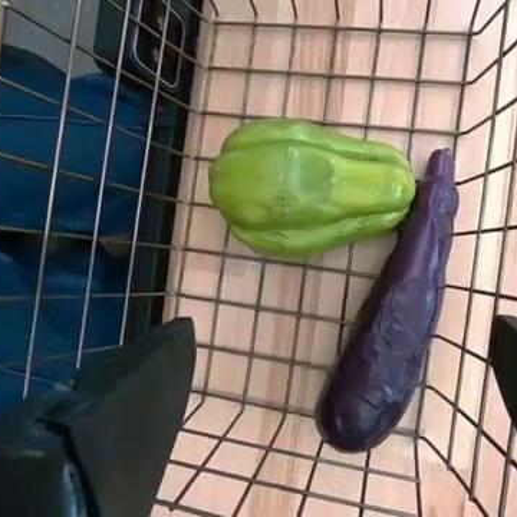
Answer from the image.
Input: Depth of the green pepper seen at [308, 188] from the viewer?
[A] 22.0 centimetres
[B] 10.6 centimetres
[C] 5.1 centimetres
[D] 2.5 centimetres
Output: [A] 22.0 centimetres
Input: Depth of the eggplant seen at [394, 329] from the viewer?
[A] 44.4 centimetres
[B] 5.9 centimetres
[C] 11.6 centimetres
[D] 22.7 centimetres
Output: [D] 22.7 centimetres
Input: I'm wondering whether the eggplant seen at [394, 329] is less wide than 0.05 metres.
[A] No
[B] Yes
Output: [B] Yes
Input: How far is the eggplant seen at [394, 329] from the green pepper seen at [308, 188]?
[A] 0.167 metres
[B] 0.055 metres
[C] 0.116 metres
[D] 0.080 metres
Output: [D] 0.080 metres
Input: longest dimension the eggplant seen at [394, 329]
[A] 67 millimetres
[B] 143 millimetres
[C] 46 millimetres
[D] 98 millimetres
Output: [B] 143 millimetres
